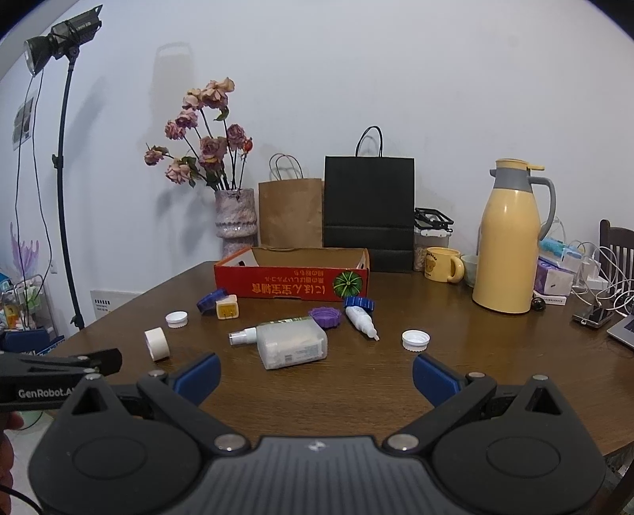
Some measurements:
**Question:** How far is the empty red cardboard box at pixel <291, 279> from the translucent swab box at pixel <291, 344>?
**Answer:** 24.7 cm

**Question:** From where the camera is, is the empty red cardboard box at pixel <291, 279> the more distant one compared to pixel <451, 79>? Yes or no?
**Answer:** no

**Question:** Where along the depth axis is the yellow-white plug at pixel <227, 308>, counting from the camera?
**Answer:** It's about 51.0 cm away.

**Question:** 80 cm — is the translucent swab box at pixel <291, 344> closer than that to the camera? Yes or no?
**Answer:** yes

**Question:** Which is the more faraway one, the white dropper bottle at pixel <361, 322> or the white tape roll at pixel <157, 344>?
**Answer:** The white dropper bottle is farther.

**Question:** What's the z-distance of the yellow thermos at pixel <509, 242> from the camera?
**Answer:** It's about 47.8 cm away.

